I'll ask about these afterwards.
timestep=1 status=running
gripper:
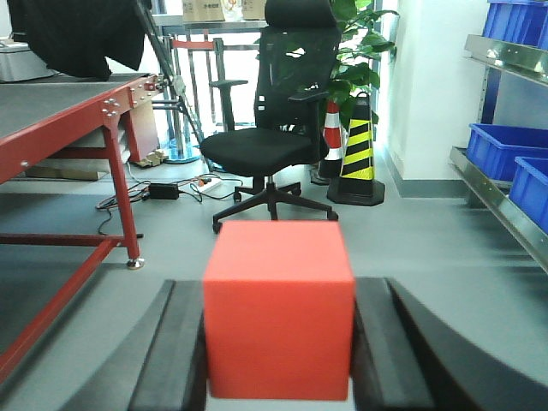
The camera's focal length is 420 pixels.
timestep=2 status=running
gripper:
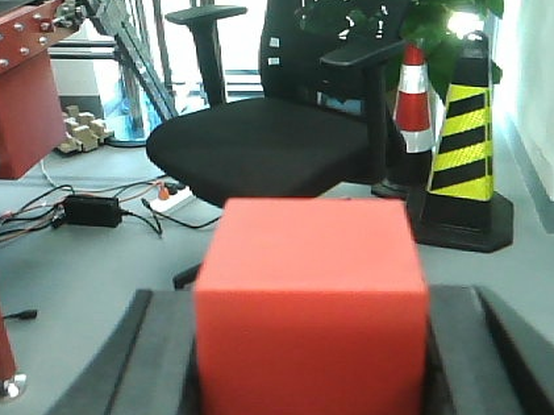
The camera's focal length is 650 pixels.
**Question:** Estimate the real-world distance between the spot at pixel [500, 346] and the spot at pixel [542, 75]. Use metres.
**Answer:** 2.03 m

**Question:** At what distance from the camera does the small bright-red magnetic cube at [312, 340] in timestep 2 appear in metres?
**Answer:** 0.09 m

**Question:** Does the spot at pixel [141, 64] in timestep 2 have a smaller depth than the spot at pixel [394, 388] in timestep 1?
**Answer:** No

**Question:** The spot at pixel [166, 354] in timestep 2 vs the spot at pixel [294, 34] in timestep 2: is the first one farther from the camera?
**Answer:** No

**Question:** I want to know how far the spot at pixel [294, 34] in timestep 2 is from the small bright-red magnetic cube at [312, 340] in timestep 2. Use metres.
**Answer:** 1.67 m

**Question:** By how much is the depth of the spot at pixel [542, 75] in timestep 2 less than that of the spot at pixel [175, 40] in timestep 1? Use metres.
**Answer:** 0.90 m

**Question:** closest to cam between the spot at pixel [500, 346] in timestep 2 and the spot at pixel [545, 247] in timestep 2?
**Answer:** The spot at pixel [500, 346] in timestep 2

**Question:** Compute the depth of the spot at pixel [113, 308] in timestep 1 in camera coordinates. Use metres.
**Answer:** 1.68 m

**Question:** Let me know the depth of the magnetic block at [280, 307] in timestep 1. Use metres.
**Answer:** 0.09 m

